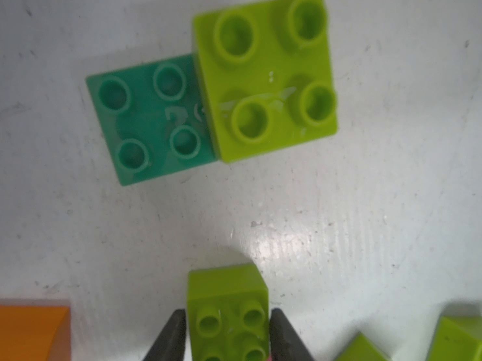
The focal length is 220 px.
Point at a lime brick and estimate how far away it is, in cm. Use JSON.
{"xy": [227, 292], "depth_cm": 8.3}
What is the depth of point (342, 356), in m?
0.12
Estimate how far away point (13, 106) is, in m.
0.08
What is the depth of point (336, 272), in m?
0.11
